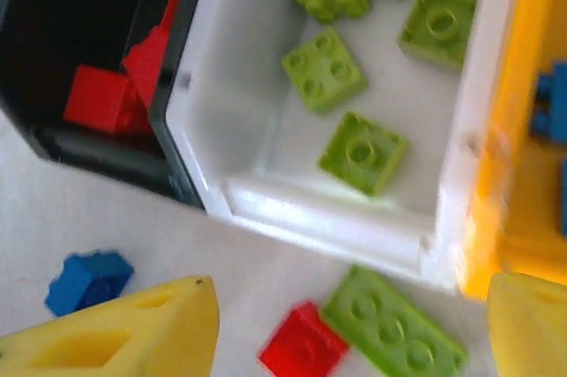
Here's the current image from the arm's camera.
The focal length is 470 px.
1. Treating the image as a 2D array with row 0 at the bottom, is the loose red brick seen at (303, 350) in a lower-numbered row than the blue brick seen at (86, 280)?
Yes.
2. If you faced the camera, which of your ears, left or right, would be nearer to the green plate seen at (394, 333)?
Left.
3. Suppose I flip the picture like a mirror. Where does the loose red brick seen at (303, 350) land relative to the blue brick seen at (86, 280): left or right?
Left.
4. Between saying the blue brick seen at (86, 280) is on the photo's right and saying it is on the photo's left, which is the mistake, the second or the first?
The first.
